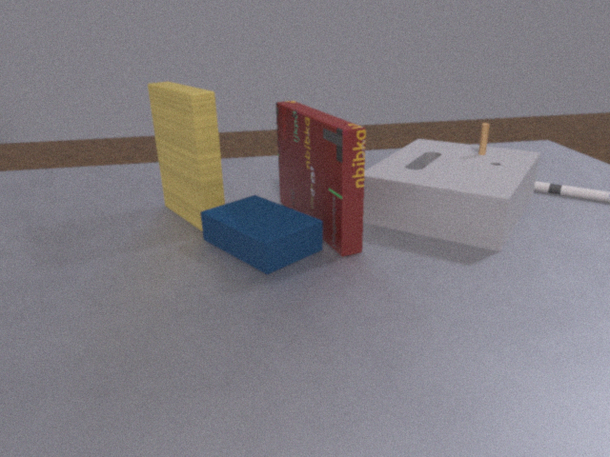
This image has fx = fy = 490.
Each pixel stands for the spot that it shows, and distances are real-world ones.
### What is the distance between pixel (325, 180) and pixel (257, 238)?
6 centimetres.

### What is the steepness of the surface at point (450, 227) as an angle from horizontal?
90 deg.

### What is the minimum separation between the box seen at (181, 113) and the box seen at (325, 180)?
5 centimetres.

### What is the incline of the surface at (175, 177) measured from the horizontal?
90 deg.

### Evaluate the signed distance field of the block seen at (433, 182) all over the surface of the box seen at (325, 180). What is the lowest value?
2 centimetres.

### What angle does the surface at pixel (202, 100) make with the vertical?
0 deg.

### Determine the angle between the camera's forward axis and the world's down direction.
66 deg.

